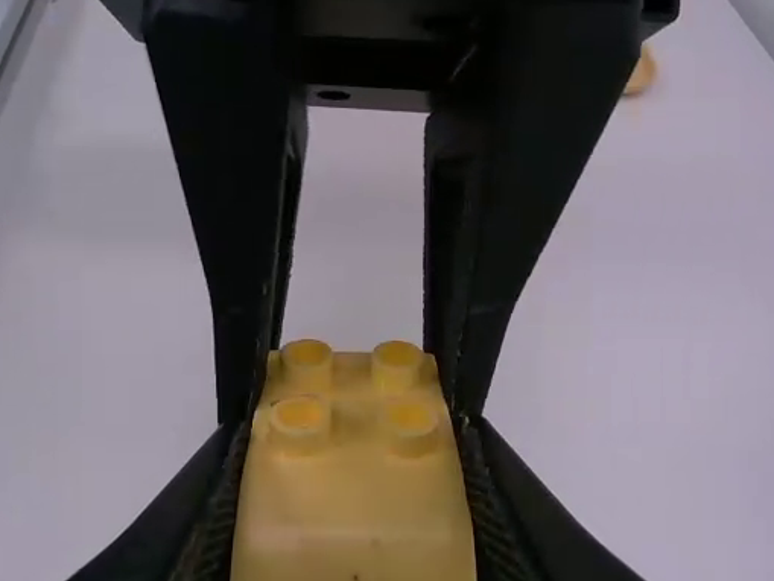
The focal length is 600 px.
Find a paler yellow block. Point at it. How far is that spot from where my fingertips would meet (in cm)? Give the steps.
Where the fingertips would meet: pixel (356, 453), depth: about 9.5 cm
Paler yellow block: pixel (352, 502), depth: about 8.0 cm
Ahead = object depth - fingertip depth = 8.0 - 9.5 = -1.5 cm
Right of the fingertips: about -0.1 cm
Down from the fingertips: about 0.1 cm
Total distance = sqrt(ahead^2 + right^2 + down^2) = sqrt((-1.5)^2 + (-0.1)^2 + 0.1^2) = 1.5 cm
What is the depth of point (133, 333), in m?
0.342
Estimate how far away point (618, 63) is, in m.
0.082
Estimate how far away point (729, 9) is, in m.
0.598
